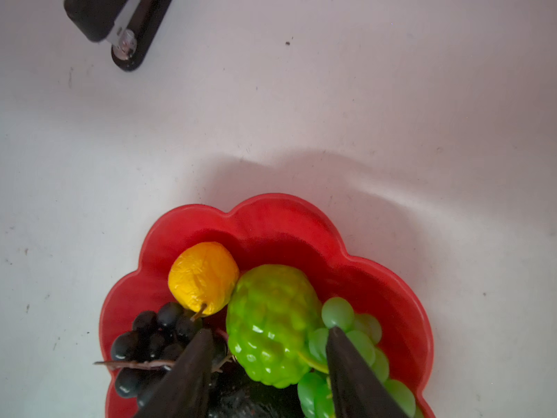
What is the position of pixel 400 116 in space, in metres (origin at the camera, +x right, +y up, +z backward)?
(0.099, 0.071, -0.194)

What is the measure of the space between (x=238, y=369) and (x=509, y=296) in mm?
209

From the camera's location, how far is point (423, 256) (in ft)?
0.623

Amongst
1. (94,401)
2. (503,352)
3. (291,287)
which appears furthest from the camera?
(94,401)

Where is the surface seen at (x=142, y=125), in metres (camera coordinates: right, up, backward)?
(-0.143, 0.082, -0.241)

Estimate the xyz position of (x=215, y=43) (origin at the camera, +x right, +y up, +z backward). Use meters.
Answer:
(-0.062, 0.151, -0.226)

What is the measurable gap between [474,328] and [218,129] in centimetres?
26.3

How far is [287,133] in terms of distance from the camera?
0.694ft

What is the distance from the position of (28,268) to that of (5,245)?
4.7cm

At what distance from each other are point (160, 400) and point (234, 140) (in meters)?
0.194

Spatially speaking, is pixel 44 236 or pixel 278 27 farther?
pixel 44 236

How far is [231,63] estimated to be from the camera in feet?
0.730

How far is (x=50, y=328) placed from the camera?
0.264 metres

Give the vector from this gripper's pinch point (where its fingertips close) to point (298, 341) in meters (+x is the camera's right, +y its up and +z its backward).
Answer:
(0.017, -0.025, -0.048)

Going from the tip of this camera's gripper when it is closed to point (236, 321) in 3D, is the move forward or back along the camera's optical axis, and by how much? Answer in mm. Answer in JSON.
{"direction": "forward", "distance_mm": 58}

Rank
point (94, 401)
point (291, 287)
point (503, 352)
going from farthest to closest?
point (94, 401), point (503, 352), point (291, 287)

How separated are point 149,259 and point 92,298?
134mm

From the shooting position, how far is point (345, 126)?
7.95 inches

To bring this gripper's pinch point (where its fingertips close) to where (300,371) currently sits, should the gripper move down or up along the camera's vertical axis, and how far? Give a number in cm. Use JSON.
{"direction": "down", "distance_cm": 4.5}

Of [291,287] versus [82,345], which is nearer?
[291,287]

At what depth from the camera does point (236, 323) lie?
0.500ft

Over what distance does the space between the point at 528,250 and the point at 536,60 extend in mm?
129

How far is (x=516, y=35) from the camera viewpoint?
180mm

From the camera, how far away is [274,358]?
0.140 meters

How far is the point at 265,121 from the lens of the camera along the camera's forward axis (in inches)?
8.48

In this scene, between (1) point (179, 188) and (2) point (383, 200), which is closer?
(2) point (383, 200)

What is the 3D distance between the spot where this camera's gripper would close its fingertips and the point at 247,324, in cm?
5.7
